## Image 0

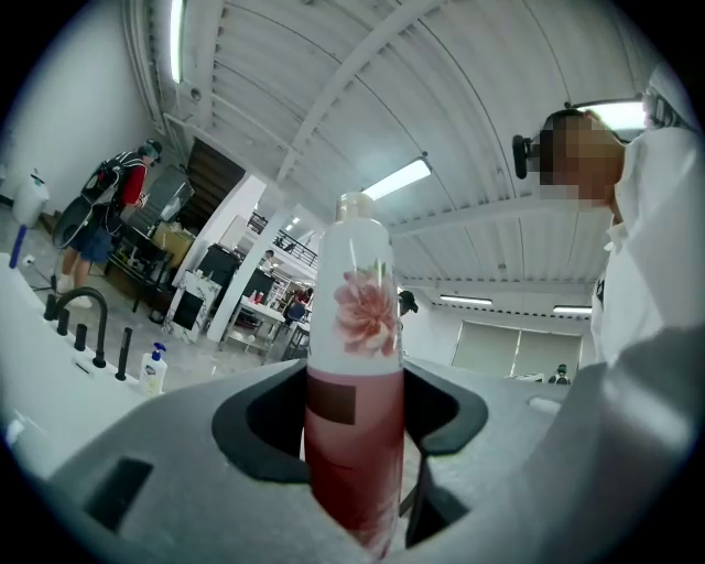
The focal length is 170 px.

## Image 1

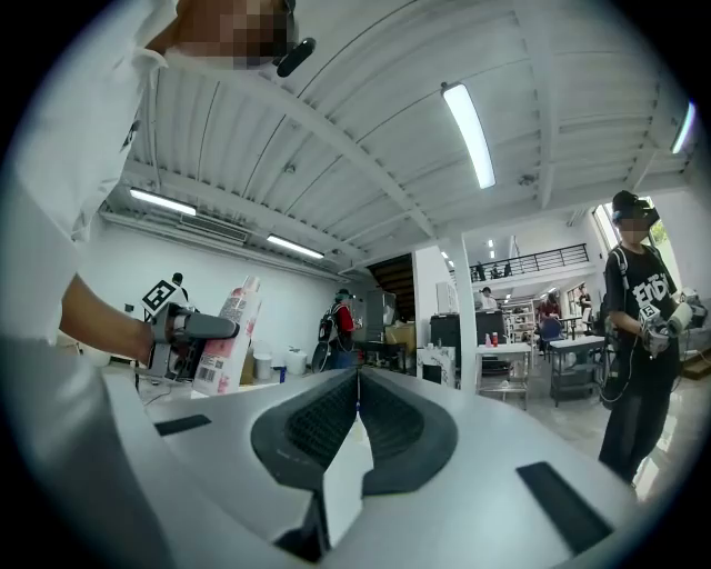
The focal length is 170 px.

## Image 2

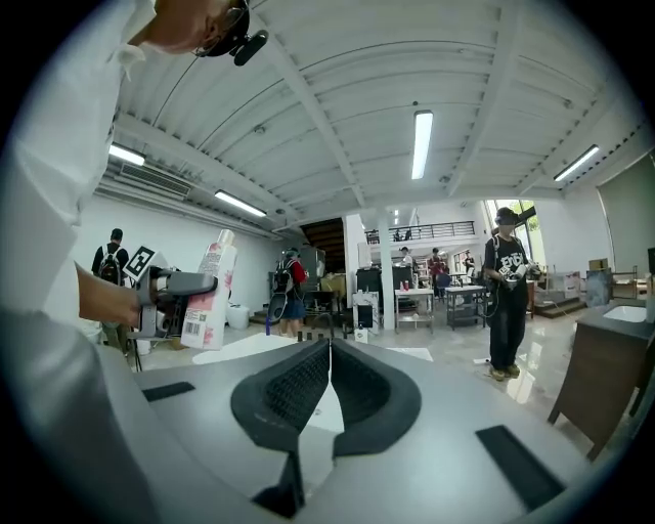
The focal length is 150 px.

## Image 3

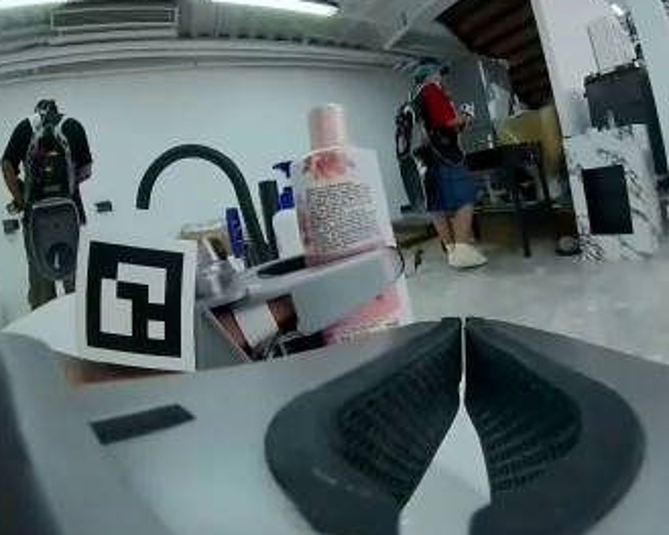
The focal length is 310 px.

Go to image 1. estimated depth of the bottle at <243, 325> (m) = 0.23
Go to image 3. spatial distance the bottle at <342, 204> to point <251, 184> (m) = 3.75
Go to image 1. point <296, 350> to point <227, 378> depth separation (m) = 3.60
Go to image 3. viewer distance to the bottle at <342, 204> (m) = 0.22
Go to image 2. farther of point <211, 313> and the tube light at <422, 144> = tube light at <422, 144>
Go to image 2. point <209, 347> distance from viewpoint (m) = 0.18
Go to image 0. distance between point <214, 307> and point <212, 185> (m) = 2.54
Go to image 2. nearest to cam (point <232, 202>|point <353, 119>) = point <353, 119>
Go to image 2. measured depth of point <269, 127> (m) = 1.45
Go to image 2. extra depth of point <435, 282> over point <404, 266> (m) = 0.57
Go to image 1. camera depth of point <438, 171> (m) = 1.72
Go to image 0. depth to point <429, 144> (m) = 1.29
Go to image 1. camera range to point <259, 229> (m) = 2.94
